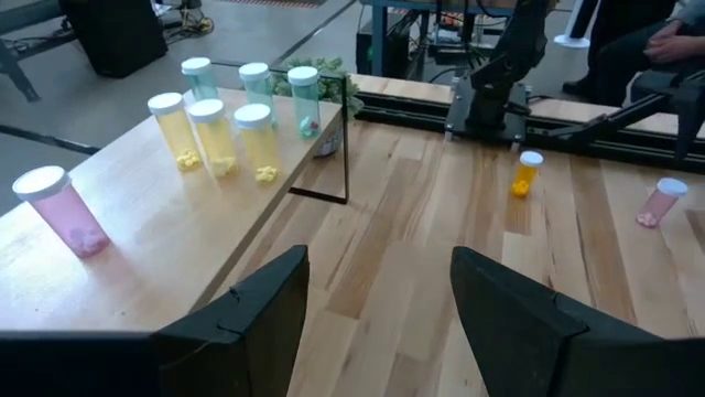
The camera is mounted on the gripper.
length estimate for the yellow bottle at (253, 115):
6 centimetres.
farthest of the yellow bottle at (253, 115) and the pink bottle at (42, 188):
The yellow bottle.
